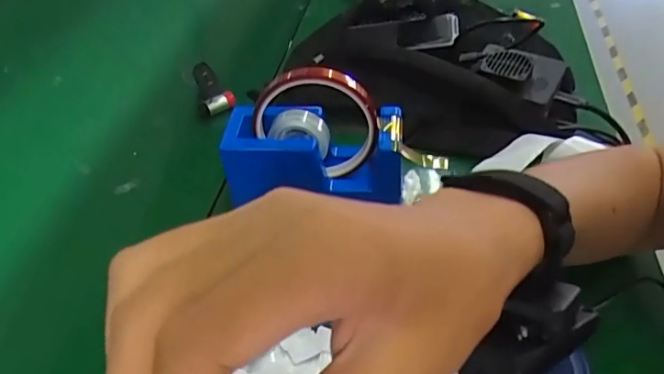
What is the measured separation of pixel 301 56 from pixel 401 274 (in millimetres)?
377

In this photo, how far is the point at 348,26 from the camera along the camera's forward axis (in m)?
0.52

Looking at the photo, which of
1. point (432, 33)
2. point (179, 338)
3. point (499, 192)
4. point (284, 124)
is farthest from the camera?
point (432, 33)

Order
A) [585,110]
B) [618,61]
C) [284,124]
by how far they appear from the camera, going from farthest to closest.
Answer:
[618,61]
[585,110]
[284,124]

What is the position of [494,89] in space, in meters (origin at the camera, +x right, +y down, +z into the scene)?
(0.143, -0.086, 0.455)

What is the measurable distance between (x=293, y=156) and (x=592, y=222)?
19.2 cm

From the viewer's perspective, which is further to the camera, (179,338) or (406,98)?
(406,98)

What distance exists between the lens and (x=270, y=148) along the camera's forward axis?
36.0 cm

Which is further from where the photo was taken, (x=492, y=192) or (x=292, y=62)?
(x=292, y=62)

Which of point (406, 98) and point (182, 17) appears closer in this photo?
point (406, 98)

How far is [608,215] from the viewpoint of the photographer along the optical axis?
0.28m

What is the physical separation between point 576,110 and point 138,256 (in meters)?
0.45

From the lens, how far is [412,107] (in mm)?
476

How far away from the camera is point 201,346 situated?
0.372ft

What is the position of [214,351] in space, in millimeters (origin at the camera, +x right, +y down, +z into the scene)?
(-26, 36, 113)

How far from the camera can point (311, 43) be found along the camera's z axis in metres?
0.49

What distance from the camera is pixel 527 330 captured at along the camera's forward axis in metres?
0.20

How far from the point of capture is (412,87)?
0.47 metres

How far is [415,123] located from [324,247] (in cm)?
37.5

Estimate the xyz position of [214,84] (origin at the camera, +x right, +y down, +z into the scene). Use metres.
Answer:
(-0.113, -0.098, 0.497)

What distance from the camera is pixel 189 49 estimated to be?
51.97 inches

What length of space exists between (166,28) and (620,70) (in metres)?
1.89

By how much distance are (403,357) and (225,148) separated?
25.1 cm
